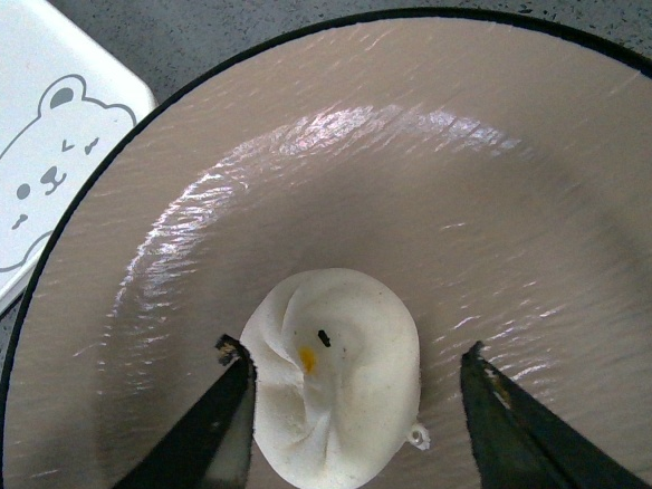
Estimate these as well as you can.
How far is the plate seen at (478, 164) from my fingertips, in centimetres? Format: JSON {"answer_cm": 7.9}
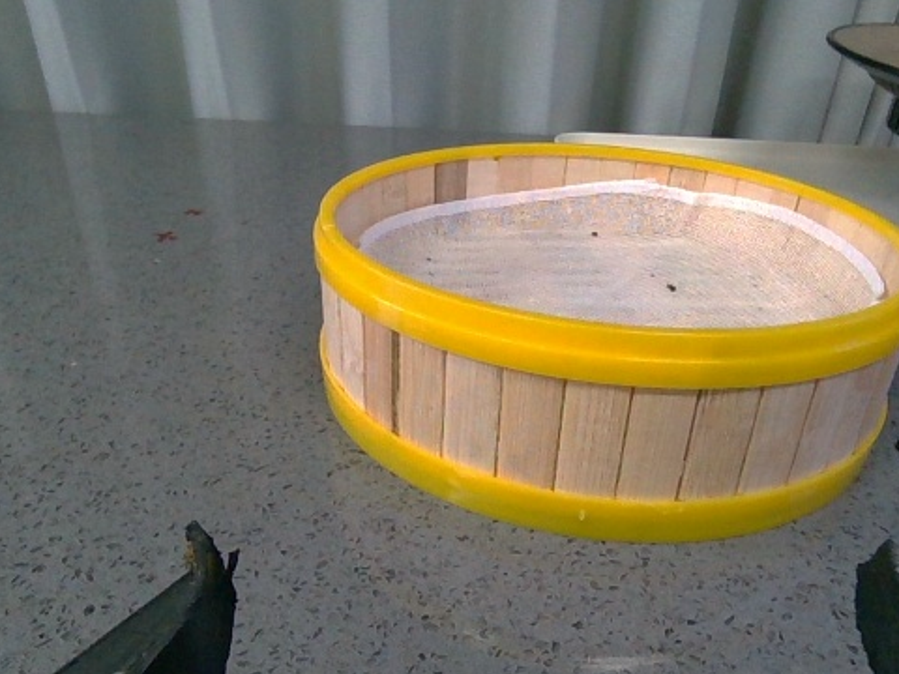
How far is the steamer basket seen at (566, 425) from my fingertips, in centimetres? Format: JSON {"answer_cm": 10.9}
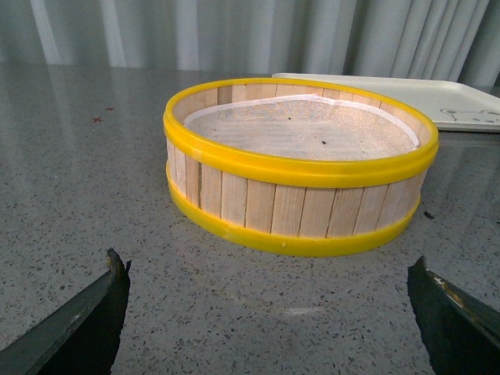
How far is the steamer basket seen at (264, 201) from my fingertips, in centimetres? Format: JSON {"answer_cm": 10.9}
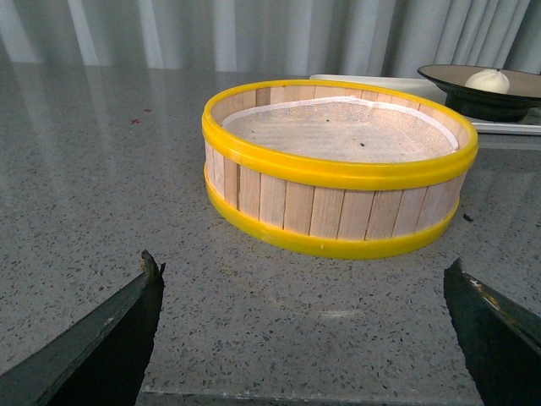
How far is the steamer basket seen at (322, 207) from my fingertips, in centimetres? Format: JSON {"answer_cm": 10.9}
